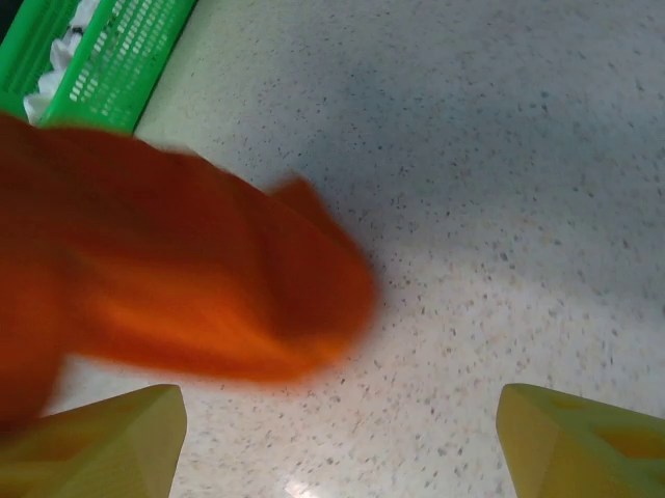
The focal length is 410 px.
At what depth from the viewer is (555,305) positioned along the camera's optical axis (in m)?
0.211

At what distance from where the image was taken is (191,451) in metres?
0.305

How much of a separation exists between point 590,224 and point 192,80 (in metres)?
0.427

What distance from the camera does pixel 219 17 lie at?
47.1 centimetres

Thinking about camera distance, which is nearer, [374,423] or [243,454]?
[374,423]

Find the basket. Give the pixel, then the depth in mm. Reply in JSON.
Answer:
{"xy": [114, 63], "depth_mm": 440}

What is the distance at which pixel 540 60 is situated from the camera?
0.834ft

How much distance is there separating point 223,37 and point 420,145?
0.992ft

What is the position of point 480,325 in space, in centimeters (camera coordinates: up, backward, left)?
(-4.0, -22.7, -8.2)

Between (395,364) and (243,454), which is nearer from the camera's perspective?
(395,364)

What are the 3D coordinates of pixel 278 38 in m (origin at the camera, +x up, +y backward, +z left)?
(0.213, -0.401, 0.055)

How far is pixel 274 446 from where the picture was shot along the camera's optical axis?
0.888 ft

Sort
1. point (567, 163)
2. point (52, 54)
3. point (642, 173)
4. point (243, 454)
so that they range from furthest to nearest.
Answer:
point (52, 54)
point (243, 454)
point (567, 163)
point (642, 173)

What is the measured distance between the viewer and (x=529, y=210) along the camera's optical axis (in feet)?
0.761

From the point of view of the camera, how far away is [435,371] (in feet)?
0.762

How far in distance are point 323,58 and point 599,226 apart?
0.859 ft

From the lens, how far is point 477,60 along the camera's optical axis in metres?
0.278

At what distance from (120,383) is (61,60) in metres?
0.446
